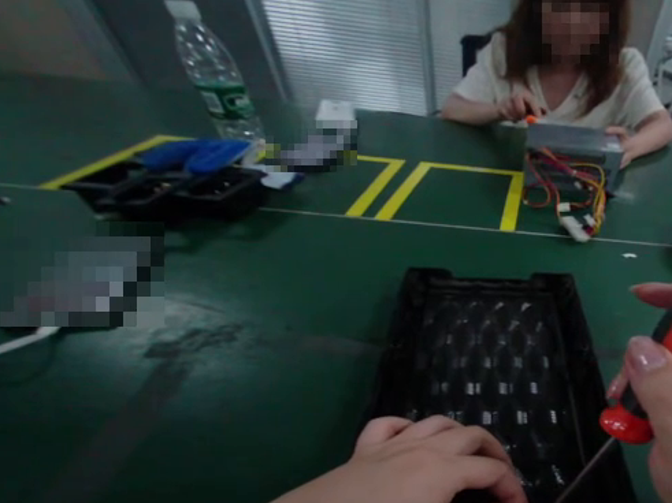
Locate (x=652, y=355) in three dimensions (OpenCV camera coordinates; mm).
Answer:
(103, 42, 117)

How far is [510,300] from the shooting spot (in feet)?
1.46

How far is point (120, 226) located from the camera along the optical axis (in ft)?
2.70

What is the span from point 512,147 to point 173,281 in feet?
2.71

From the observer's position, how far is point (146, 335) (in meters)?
0.50

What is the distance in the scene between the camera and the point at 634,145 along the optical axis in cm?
77.1

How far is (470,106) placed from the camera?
110.3 cm

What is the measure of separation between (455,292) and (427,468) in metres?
0.29

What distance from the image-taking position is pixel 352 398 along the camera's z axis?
33.7cm

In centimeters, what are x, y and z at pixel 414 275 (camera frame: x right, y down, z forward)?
(7.0, 2.7, 45.1)

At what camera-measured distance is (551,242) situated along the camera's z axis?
0.56m

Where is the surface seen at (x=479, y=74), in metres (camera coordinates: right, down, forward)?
(0.340, -0.557, 1.154)

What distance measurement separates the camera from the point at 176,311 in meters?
0.52

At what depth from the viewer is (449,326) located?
418 millimetres
